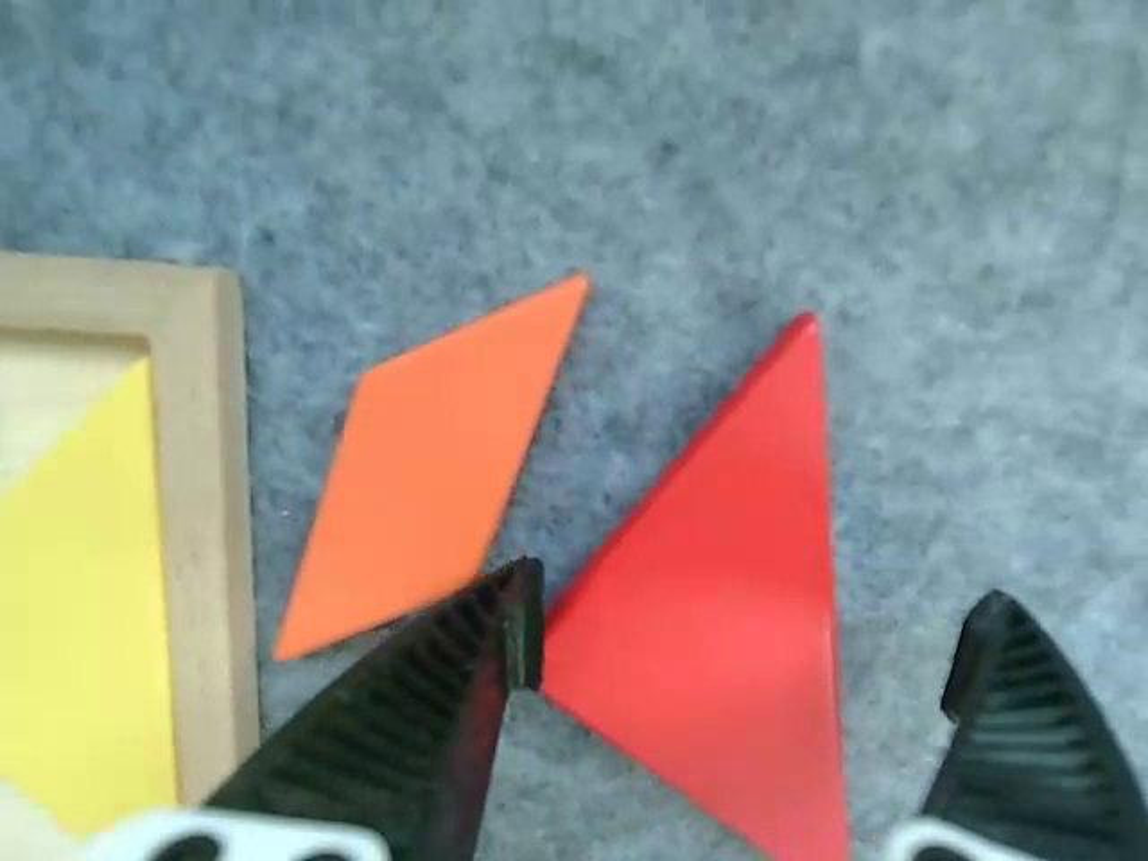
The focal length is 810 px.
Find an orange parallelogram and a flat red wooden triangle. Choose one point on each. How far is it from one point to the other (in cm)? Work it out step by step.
Orange parallelogram: at (429, 467), depth ≈ 11.5 cm
Flat red wooden triangle: at (747, 521), depth ≈ 11.3 cm
Difference in the image plane ≈ 4.5 cm
Depth difference = 11.5 − 11.3 = 0.2 cm
Total distance = √(difference in the image plane² + depth difference²) = √(4.5² + 0.2²) = 4.5 cm
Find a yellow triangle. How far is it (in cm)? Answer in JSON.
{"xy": [81, 576], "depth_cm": 12.1}
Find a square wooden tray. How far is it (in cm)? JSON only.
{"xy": [208, 521], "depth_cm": 11.8}
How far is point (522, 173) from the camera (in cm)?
11.4
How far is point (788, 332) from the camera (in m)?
0.11
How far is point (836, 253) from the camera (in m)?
0.11
